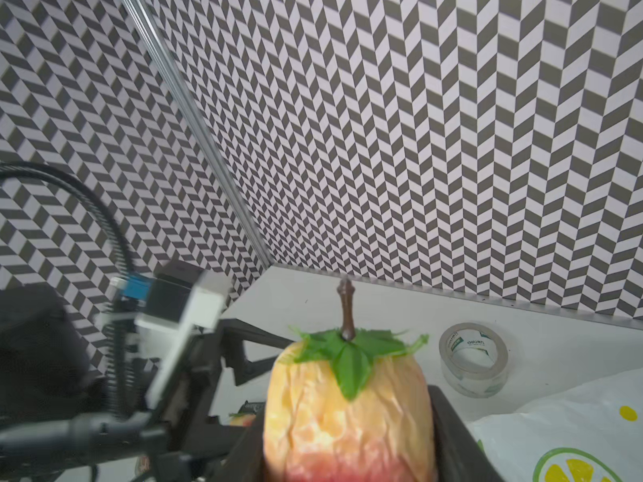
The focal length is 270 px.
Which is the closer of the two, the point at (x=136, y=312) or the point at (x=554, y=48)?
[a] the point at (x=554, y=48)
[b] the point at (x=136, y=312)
[b]
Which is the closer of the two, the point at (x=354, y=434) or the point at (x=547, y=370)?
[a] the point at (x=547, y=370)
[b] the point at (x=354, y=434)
[b]
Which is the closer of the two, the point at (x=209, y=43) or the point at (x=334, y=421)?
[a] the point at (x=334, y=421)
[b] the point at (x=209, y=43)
[a]
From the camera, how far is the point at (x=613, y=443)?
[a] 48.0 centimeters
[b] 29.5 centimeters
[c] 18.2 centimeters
[c]
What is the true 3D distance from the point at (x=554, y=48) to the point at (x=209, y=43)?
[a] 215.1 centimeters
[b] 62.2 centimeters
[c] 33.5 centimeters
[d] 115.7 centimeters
[b]
